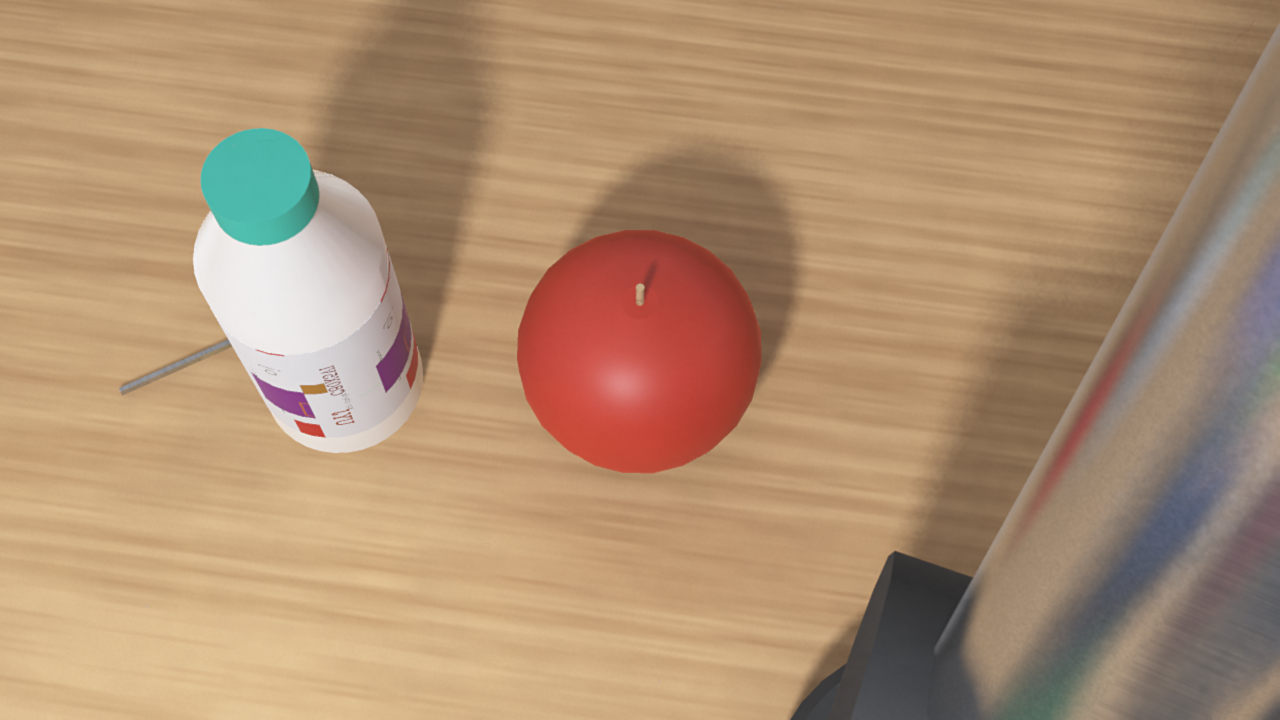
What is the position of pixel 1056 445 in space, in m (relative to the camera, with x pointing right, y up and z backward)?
(0.073, -0.015, -0.268)

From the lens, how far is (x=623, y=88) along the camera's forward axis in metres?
0.598

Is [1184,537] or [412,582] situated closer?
[1184,537]

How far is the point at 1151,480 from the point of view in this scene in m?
0.230

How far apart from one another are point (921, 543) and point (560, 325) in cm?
14.9

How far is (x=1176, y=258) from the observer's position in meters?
0.218

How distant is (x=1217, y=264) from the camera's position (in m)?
0.205

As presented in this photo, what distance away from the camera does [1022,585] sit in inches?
11.03

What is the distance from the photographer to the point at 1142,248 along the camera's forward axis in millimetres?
570

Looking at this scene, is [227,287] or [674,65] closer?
[227,287]

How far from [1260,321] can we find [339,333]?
1.013 feet

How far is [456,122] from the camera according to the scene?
591 millimetres

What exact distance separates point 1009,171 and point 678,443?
0.621 ft

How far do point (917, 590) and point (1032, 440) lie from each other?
19.8cm

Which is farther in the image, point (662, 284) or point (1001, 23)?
point (1001, 23)

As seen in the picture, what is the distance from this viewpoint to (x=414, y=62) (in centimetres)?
60.2

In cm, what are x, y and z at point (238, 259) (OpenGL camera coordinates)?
(-11.3, 2.8, -43.1)
